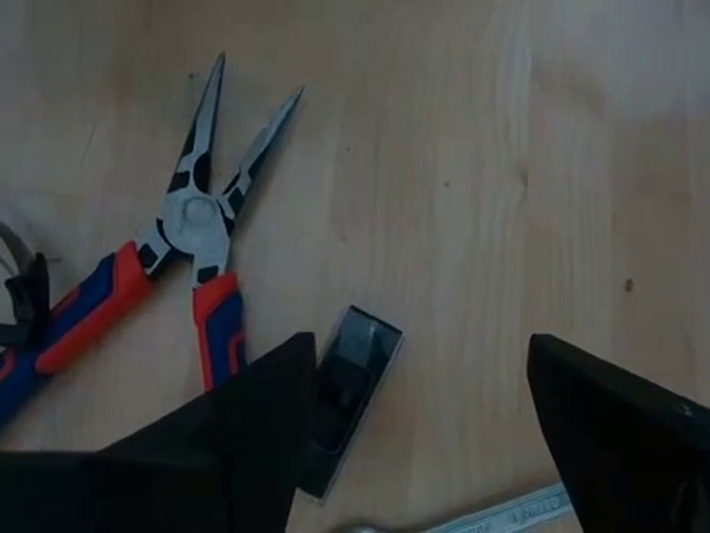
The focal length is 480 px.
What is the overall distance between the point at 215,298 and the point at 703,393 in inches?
8.45

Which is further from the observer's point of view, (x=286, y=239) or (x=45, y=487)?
(x=286, y=239)

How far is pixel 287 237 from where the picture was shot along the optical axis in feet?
0.63

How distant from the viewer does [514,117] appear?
0.22 meters

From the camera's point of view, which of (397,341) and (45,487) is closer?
(45,487)

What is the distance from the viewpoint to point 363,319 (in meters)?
0.18

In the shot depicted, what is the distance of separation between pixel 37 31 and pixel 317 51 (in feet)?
0.36

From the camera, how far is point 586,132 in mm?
227

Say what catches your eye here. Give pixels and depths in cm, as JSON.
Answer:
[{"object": "slim black-and-silver bar", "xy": [348, 388], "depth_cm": 17.2}, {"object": "red-and-blue pliers", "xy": [195, 222], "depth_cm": 17.3}]

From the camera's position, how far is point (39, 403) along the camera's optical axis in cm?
16.7

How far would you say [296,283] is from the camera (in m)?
0.19

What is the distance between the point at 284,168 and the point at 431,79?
8.1 cm

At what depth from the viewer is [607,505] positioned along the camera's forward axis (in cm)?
7.4

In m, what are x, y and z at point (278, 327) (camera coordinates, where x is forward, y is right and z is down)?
(0.185, -0.029, 0.023)

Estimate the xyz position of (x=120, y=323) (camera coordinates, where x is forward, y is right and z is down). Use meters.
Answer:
(0.176, -0.085, 0.021)

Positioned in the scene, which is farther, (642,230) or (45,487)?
(642,230)

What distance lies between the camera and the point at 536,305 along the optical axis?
204mm

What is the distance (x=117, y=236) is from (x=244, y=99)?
7.5 centimetres
